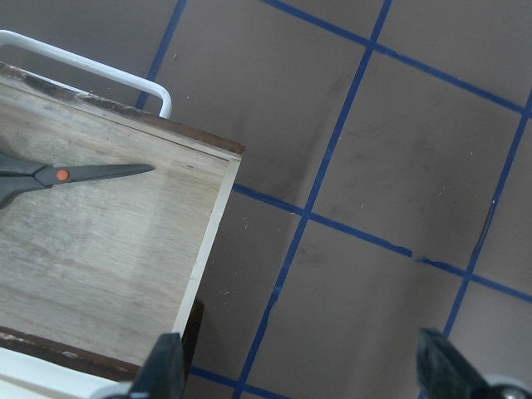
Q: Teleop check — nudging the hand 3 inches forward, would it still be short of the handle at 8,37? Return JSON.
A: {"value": true}
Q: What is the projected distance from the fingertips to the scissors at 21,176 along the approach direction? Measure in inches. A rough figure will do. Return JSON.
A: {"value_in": 8}
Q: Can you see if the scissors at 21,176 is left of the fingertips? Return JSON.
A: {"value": true}
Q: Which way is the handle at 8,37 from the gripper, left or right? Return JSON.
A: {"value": "left"}
